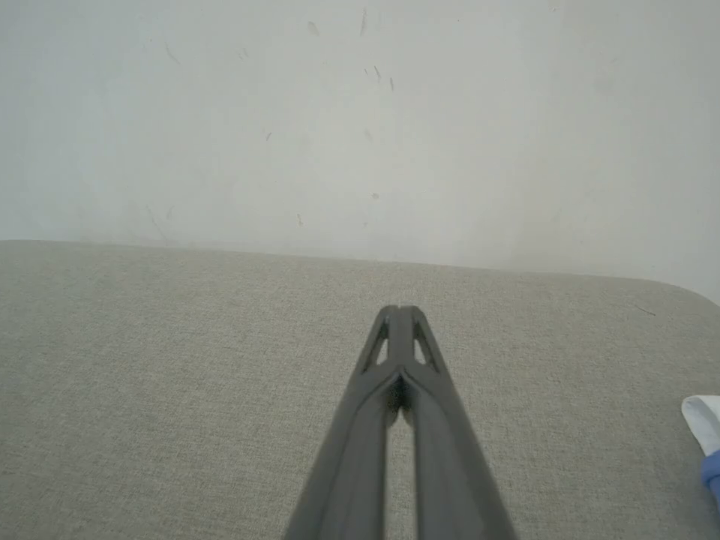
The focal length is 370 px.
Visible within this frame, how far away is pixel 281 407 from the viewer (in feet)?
0.856

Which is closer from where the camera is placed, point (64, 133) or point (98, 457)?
point (98, 457)

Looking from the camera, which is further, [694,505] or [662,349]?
[662,349]

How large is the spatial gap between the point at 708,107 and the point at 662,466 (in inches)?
17.45

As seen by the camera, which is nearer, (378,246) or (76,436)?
(76,436)

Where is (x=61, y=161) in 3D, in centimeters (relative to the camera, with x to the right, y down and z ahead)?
(-50.7, -18.5, 67.1)

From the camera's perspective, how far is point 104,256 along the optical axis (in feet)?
1.528

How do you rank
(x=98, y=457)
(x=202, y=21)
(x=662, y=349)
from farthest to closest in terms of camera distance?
(x=202, y=21), (x=662, y=349), (x=98, y=457)

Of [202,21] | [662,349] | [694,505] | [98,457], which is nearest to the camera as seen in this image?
[694,505]

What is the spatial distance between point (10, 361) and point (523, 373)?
399 millimetres

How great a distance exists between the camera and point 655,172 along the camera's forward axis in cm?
45.3

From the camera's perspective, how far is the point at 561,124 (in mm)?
450

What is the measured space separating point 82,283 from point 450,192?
18.02 inches

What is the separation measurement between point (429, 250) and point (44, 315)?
1.545 feet

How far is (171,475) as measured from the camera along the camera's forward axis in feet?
0.743

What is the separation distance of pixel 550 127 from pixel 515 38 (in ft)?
0.382

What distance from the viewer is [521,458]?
22.0 centimetres

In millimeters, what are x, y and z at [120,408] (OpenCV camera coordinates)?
(-163, 94, 268)

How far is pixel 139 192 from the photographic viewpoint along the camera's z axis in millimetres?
671

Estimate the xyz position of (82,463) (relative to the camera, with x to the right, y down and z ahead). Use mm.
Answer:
(-166, 117, 235)

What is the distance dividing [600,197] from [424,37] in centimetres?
32.2

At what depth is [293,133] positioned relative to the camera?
1.779 ft

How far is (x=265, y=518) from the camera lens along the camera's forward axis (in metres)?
0.204
